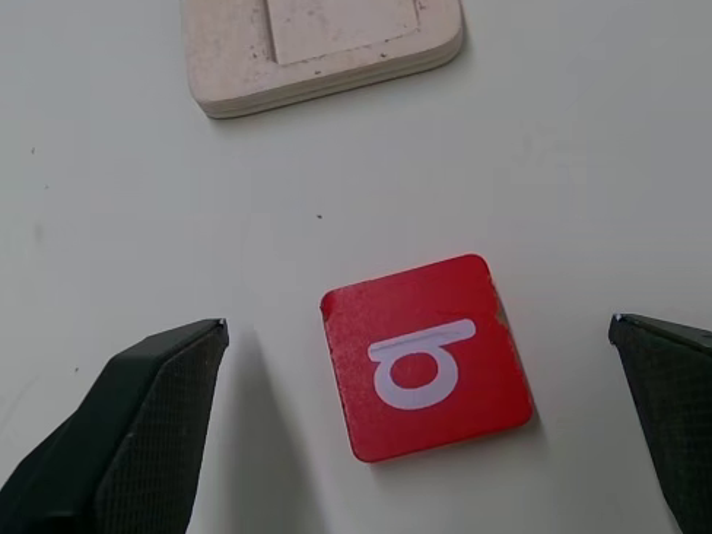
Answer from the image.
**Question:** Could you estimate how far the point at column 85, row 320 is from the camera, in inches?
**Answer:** Roughly 4.6 inches.

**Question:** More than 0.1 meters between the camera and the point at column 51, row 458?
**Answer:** Nope.

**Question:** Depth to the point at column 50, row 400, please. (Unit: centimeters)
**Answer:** Roughly 11.3 centimeters.

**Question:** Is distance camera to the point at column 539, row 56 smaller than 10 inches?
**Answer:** Yep.

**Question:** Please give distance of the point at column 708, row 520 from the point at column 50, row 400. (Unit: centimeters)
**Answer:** Roughly 11.4 centimeters.

